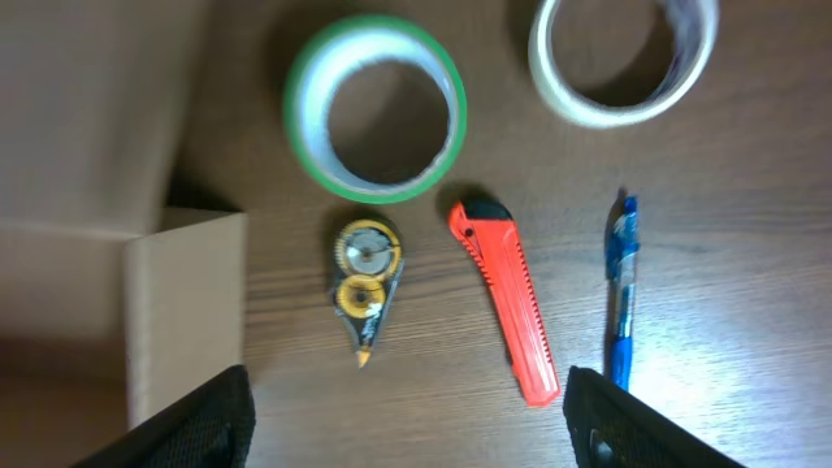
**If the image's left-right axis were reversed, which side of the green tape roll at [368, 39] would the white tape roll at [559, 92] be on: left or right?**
left

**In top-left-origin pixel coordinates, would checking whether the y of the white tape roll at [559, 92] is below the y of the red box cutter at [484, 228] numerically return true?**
yes

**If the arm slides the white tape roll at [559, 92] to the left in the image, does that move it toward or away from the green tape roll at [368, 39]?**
toward

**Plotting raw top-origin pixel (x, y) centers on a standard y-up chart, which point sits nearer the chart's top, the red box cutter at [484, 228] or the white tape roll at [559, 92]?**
the red box cutter

